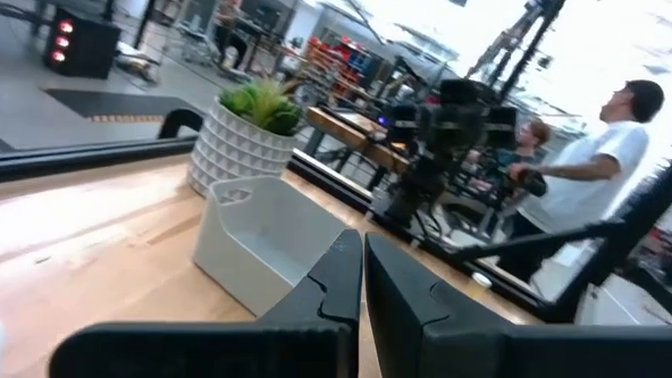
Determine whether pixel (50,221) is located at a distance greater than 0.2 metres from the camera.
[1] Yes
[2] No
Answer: 1
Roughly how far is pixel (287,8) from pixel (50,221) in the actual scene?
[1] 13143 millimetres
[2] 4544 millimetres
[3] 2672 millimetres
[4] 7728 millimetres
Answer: 2
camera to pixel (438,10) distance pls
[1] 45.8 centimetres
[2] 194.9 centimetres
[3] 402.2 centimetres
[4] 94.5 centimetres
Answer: 3
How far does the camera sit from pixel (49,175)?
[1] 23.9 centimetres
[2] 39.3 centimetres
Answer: 2
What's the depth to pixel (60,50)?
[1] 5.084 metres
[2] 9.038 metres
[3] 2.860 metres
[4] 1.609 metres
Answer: 3
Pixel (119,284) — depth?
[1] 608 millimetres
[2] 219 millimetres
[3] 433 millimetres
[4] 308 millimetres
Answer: 4
